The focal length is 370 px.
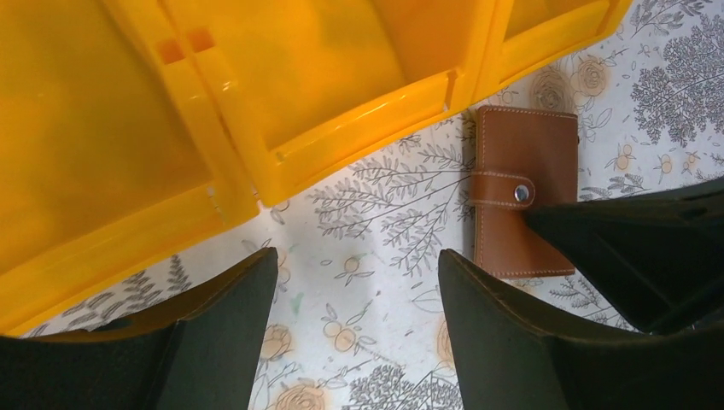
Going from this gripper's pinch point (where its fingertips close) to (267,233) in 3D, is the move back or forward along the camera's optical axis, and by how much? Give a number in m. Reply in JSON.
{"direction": "forward", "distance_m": 0.043}

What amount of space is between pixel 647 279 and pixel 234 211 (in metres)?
0.193

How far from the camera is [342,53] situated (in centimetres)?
20.2

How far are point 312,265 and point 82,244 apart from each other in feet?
0.336

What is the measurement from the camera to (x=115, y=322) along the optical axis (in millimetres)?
77

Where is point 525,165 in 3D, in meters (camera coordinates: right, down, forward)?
(0.098, -0.026, 0.221)

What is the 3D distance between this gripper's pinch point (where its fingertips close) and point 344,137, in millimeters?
53

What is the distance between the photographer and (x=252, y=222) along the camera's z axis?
0.622 ft

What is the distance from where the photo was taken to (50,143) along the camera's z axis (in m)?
0.161

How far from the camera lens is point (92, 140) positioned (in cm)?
16.6

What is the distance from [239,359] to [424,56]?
0.163 metres

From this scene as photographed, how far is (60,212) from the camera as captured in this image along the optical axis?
0.162 meters

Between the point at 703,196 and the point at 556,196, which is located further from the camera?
the point at 556,196

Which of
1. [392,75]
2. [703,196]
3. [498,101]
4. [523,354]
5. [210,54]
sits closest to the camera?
[523,354]

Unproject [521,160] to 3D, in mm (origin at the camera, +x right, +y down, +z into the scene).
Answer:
(94, -29, 220)

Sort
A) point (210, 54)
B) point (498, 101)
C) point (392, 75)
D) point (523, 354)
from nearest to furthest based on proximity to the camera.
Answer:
point (523, 354) < point (210, 54) < point (392, 75) < point (498, 101)

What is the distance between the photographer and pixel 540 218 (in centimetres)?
21.0

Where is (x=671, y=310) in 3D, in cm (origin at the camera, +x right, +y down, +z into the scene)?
(14.1, 4.7, 16.7)

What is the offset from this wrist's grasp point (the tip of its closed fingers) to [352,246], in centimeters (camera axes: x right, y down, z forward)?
(-0.4, 0.2, 5.7)

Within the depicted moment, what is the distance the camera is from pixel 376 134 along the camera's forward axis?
0.569ft

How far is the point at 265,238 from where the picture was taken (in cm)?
19.1

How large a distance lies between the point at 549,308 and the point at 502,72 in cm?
14.6

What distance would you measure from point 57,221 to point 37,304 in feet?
0.150

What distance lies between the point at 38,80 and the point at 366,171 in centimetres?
15.7

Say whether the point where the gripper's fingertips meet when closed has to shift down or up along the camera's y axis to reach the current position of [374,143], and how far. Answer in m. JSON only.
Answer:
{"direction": "up", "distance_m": 0.050}

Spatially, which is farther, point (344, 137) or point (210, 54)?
point (344, 137)
